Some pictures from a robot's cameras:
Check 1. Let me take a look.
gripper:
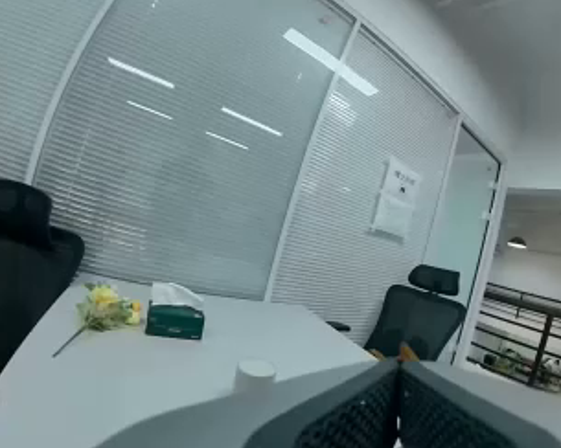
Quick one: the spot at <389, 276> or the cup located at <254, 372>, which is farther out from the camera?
The spot at <389, 276>
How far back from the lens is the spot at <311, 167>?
Roughly 1.41 m
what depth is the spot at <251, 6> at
Roughly 1.19 m
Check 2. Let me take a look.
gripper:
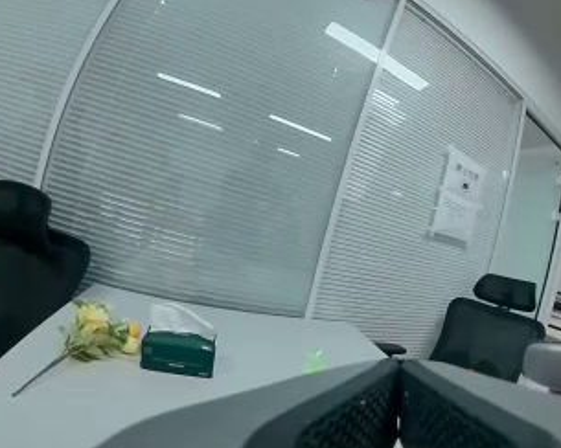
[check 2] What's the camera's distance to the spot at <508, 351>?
Roughly 0.85 m
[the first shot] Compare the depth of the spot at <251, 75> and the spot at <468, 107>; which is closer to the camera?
The spot at <251, 75>
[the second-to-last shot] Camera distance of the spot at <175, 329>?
Roughly 0.79 m
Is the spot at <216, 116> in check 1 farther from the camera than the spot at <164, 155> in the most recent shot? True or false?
True
